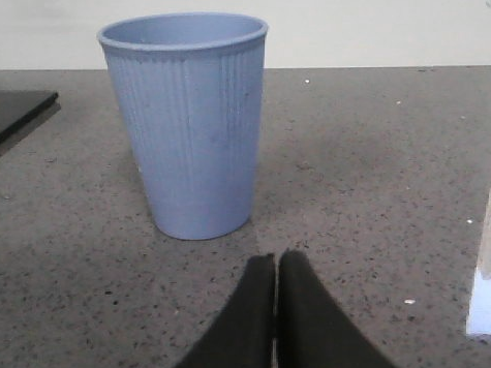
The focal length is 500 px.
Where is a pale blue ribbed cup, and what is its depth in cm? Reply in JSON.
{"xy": [185, 123], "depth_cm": 23.4}
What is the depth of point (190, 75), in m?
0.222
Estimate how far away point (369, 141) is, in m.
0.389
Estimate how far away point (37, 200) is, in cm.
31.7
